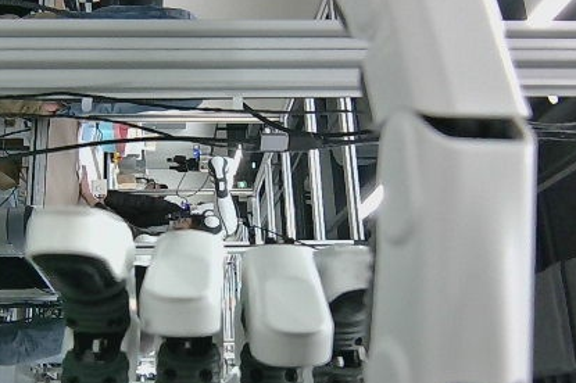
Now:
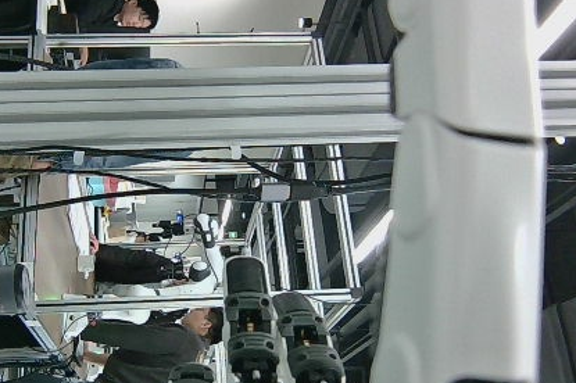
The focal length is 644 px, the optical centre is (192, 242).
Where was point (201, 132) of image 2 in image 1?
[208, 83]
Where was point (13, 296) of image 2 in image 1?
[22, 237]
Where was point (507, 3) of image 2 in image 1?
moved
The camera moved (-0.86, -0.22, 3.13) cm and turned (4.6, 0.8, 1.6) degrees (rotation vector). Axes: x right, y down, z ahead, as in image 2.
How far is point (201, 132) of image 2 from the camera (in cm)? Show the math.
Same point in image 1: (208, 83)
Lens distortion: small
Without the rotation = (208, 83) rotated by (-4.6, -0.8, -1.6) degrees = (195, 137)
Shift in x = 195 - 201 = -6 px, too small to triangulate
Depth ≈ 50.9 cm
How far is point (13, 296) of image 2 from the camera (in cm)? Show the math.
Same point in image 1: (22, 237)
Lens distortion: small
Without the rotation = (22, 237) rotated by (-4.6, -0.8, -1.6) degrees = (12, 294)
Shift in y = 294 - 296 = -2 px, too small to triangulate
Depth ≈ 92.7 cm
